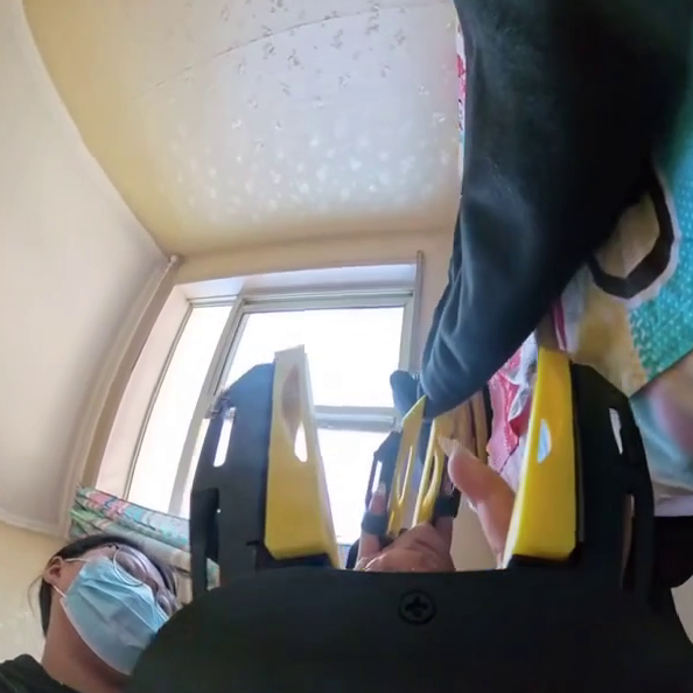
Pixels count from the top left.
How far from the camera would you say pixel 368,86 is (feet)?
4.0
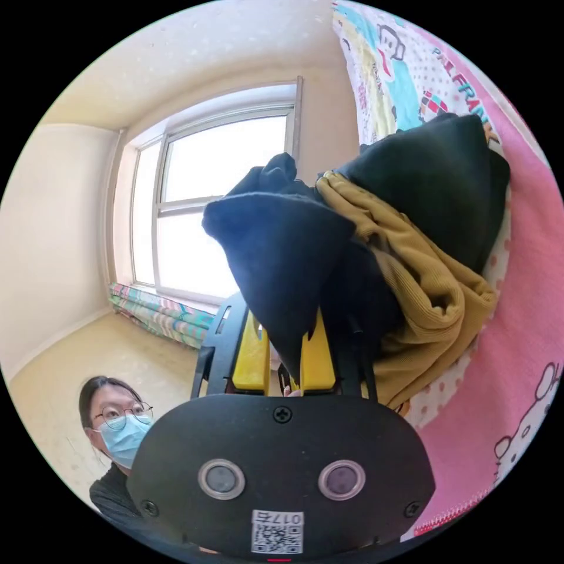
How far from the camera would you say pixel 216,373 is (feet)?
0.2
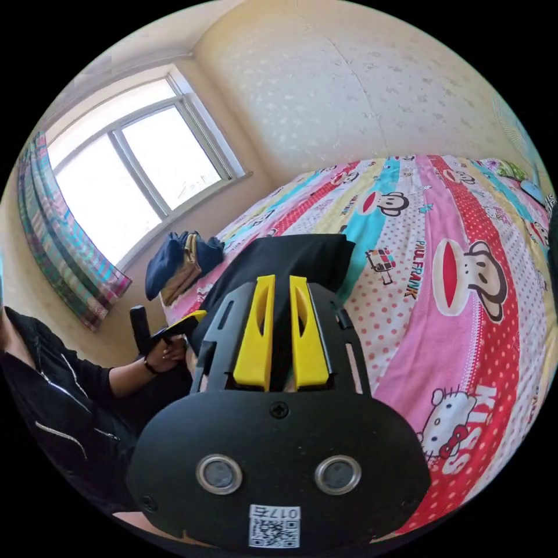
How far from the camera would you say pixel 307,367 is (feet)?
0.2
